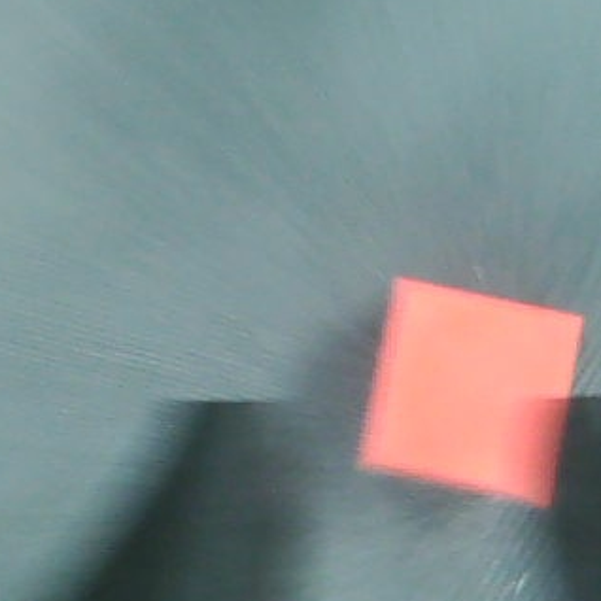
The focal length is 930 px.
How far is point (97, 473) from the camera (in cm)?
20.7
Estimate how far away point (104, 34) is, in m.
0.223
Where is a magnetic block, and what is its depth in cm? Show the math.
Pixel: (475, 369)
Opposite edges: (453, 484), (492, 297)
Size in pixels = √((492 − 453)² + (484 − 297)²) = 191 px
Real size ≈ 3.6 cm
Depth = focal length × real size / size in pixels = 930 × 3.6 / 191 = 17.5 cm
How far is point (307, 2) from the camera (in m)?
0.225
